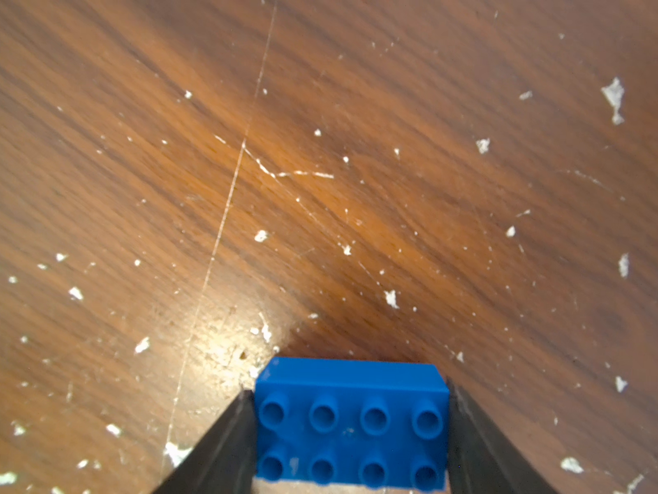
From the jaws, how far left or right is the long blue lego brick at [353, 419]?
right by 0.3 cm
